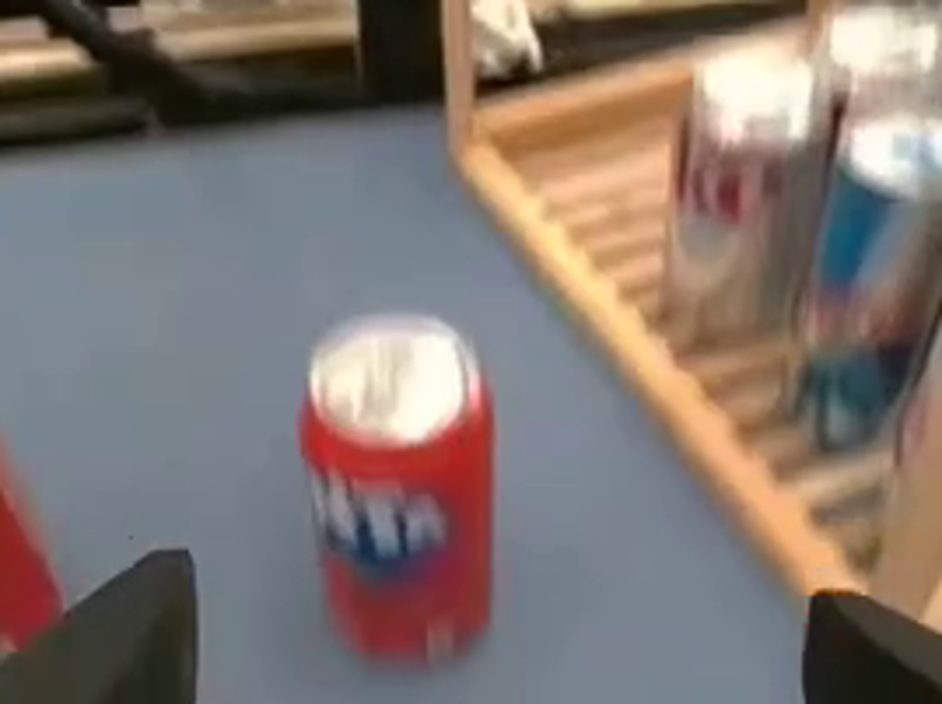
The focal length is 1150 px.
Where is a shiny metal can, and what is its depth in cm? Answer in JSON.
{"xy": [915, 155], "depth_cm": 40.7}
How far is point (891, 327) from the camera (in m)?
0.440
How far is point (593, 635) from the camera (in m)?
0.434
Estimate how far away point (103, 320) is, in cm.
58.1
